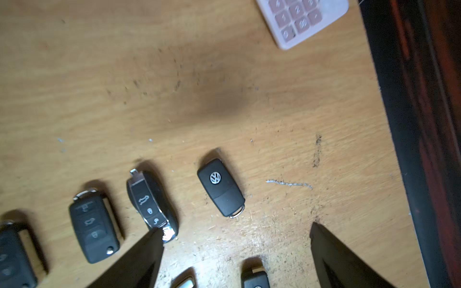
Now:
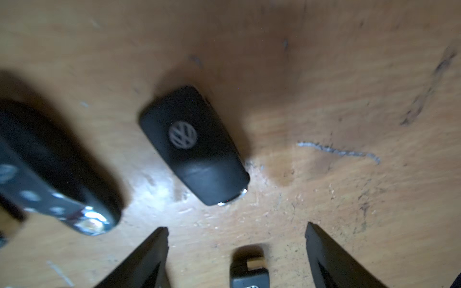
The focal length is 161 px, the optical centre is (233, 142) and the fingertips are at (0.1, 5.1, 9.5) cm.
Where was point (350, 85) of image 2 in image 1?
[281, 152]
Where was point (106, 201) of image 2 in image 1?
[174, 219]
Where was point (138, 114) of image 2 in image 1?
[194, 173]
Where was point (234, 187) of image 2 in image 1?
[238, 203]
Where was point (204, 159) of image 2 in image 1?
[224, 188]
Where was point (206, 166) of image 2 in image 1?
[224, 192]
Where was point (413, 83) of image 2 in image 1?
[309, 148]
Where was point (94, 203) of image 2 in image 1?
[170, 219]
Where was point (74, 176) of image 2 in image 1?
[164, 203]
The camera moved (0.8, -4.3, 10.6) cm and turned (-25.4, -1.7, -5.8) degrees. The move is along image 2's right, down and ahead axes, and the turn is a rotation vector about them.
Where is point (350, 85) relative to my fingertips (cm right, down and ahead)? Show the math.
In image 1: (281, 152)
Lens distortion: small
Without the rotation = (281, 152) rotated by (25.4, 1.7, 5.8) degrees = (292, 83)
Parallax in x = 292 − 350 = -58 px
Pixels from centre = 292 − 233 = 59 px
Depth = (focal length × move right − pixels from centre × move ahead) / parallax = (161 × 0.8 − 59 × 10.6) / (-58) = (128.8 − 625.4) / (-58) = -496.6 / (-58) = 8.6 cm
Right of the camera = (x − centre x) × depth / focal length = (350 − 233) × 8.6 / 161 = 6.2 cm
Down from the camera = (y − centre y) × depth / focal length = (85 − 142) × 8.6 / 161 = -3.0 cm
Offset = (right, down, depth) − fingertips = (6.2, -3.0, 8.6) − (0.1, 5.1, 9.5) = (6.1, -8.1, -0.9) cm
Between the fingers? no
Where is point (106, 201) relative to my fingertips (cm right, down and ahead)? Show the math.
In image 1: (174, 219)
Lens distortion: small
Without the rotation = (174, 219) rotated by (25.4, 1.7, 5.8) degrees = (181, 137)
Parallax in x = 181 − 106 = 75 px
Pixels from centre = 181 − 233 = -52 px
Depth = (focal length × move right − pixels from centre × move ahead) / parallax = (161 × 0.8 − (-52) × 10.6) / 75 = (128.8 − (-551.2)) / 75 = 680 / 75 = 9.1 cm
Right of the camera ≈ -7.1 cm
Down from the camera ≈ 3.1 cm
Offset = (right, down, depth) − fingertips = (-7.1, 3.1, 9.1) − (0.1, 5.1, 9.5) = (-7.2, -2.0, -0.4) cm
Between the fingers? no
